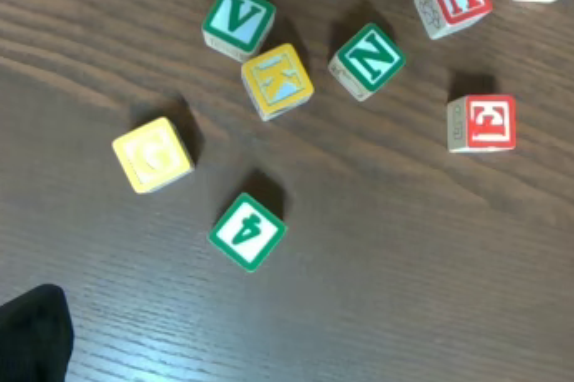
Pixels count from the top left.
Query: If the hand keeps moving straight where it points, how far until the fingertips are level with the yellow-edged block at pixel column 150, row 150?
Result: about 17.0 centimetres
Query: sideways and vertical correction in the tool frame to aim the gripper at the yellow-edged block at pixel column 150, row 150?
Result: 8.9 centimetres to the left; 5.9 centimetres down
